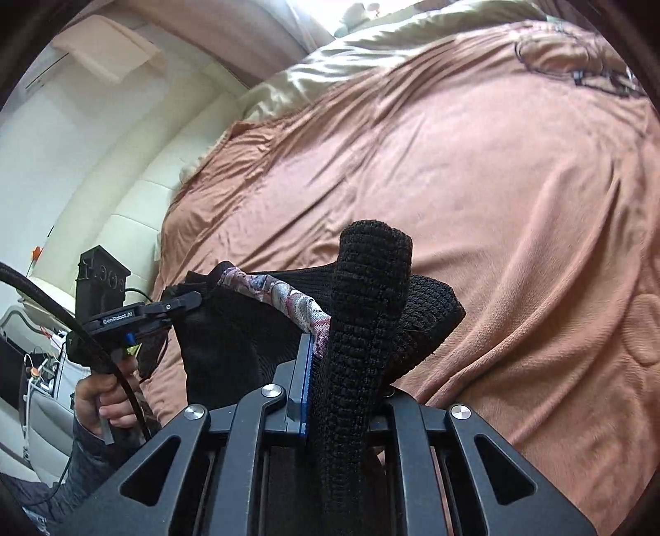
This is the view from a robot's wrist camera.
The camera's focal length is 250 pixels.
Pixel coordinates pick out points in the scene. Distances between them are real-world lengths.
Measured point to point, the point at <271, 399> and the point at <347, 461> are 3.3 centimetres apart.
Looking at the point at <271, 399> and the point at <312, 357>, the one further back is the point at <312, 357>.
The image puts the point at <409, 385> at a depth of 16.7 centimetres.
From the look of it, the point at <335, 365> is 7.6 centimetres from the camera.
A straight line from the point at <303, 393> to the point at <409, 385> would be 11.7 centimetres long.
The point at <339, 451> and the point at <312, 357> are 4.3 centimetres apart.
